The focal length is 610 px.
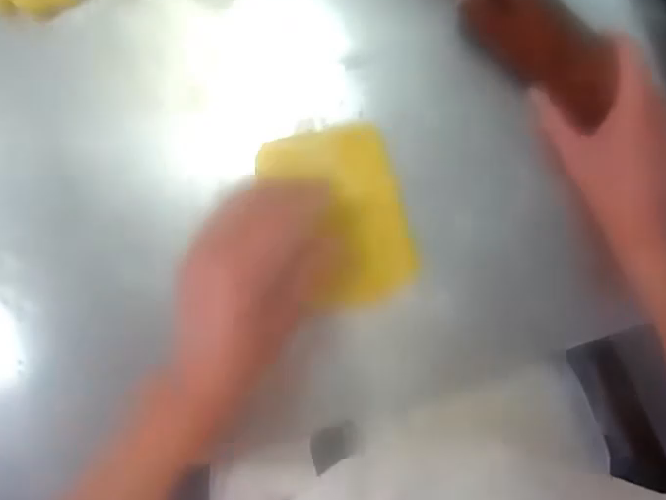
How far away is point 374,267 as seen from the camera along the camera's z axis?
0.461 metres

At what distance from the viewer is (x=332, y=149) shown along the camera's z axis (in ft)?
1.451

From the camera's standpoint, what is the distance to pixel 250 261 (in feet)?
1.110

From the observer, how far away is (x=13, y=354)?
0.499 meters

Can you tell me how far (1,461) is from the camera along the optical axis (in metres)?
0.546

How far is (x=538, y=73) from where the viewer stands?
15.63 inches

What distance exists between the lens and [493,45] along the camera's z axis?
0.403 m

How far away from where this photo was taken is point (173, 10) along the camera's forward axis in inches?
17.73

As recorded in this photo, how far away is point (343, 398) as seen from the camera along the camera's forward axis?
467 mm
